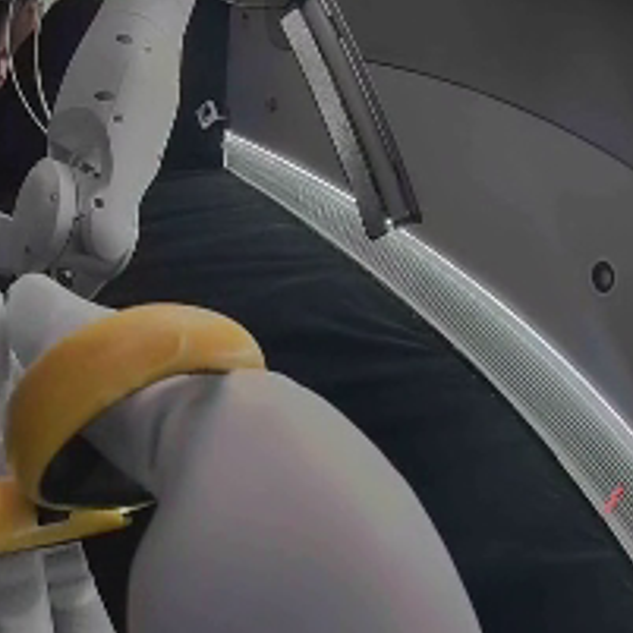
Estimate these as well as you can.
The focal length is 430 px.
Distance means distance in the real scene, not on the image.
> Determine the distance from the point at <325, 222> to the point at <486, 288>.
The Euclidean distance from the point at <325, 222> to the point at <486, 288> measures 0.85 m.
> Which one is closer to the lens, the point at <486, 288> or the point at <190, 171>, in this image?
Between the point at <190, 171> and the point at <486, 288>, the nearer to the camera turns out to be the point at <486, 288>.
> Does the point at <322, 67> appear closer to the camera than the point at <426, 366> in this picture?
Yes
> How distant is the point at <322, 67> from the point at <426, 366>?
In the real scene, the point at <426, 366> and the point at <322, 67> are separated by 0.99 m, point to point.
